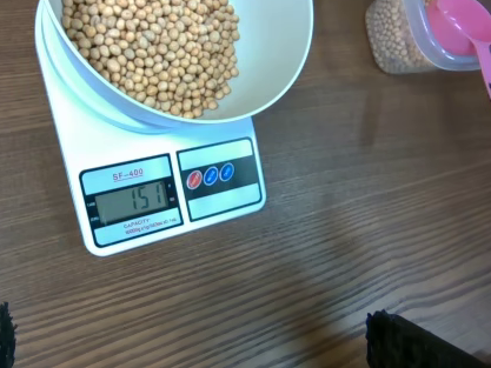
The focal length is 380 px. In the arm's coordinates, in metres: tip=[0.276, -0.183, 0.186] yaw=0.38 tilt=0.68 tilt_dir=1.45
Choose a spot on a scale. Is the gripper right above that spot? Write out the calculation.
Scale: pixel (164, 188)
Where the gripper would land: (99, 273)
Gap right in the image ≈ 0.042 m
Gap up in the image ≈ 0.063 m
Image right, in the arm's axes = (cos(yaw), sin(yaw)) = (cos(0.38), sin(0.38)) = (0.929, 0.371)
Image up, in the arm's axes = (-sin(yaw), cos(yaw)) = (-0.371, 0.929)
Move = gap right * image right + gap up * image up = 0.042 * (0.929, 0.371) + 0.063 * (-0.371, 0.929) = (0.016, 0.074) m
Target = tip + move = (0.276, -0.183) + (0.016, 0.074) = (0.292, -0.109) m
Length of the move = sqrt(0.016^2 + 0.074^2) = 0.076 m
Lined up (within 0.02 m)? 0.076 >= 0.02, so no
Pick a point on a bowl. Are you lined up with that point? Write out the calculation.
Bowl: pixel (280, 53)
Where the gripper would land: (99, 273)
Gap right in the image ≈ 0.104 m
Gap up in the image ≈ 0.151 m
Image right, in the arm's axes = (cos(yaw), sin(yaw)) = (cos(0.38), sin(0.38)) = (0.929, 0.371)
Image up, in the arm's axes = (-sin(yaw), cos(yaw)) = (-0.371, 0.929)
Move = gap right * image right + gap up * image up = 0.104 * (0.929, 0.371) + 0.151 * (-0.371, 0.929) = (0.041, 0.179) m
Target = tip + move = (0.276, -0.183) + (0.041, 0.179) = (0.317, -0.004) m
Length of the move = sqrt(0.041^2 + 0.179^2) = 0.184 m
Lined up (within 0.02 m)? 0.184 >= 0.02, so no
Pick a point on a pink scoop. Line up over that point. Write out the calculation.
Pink scoop: pixel (464, 25)
Where the gripper would land: (99, 273)
Gap right in the image ≈ 0.326 m
Gap up in the image ≈ 0.235 m
Image right, in the arm's axes = (cos(yaw), sin(yaw)) = (cos(0.38), sin(0.38)) = (0.929, 0.371)
Image up, in the arm's axes = (-sin(yaw), cos(yaw)) = (-0.371, 0.929)
Move = gap right * image right + gap up * image up = 0.326 * (0.929, 0.371) + 0.235 * (-0.371, 0.929) = (0.216, 0.339) m
Target = tip + move = (0.276, -0.183) + (0.216, 0.339) = (0.492, 0.156) m
Length of the move = sqrt(0.216^2 + 0.339^2) = 0.402 m
Lined up before the move (within 0.02 m)? 0.402 >= 0.02, so no
